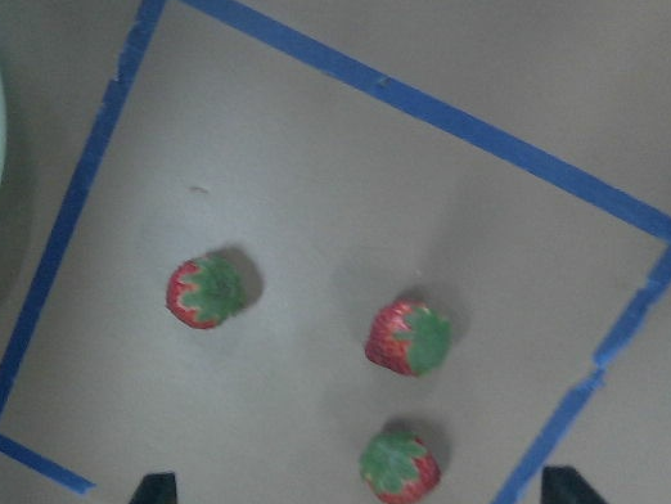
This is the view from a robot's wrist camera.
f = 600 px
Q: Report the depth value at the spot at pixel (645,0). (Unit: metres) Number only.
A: 0.230
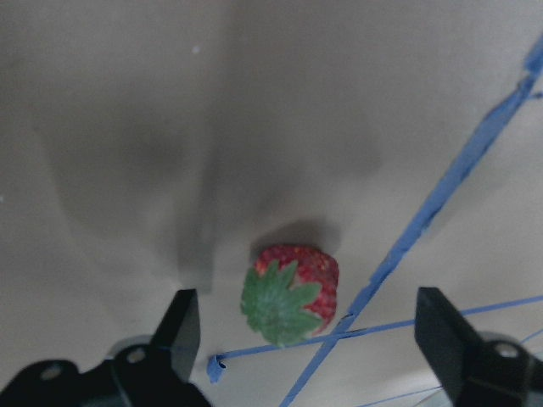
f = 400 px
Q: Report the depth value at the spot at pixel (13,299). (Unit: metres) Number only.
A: 0.126
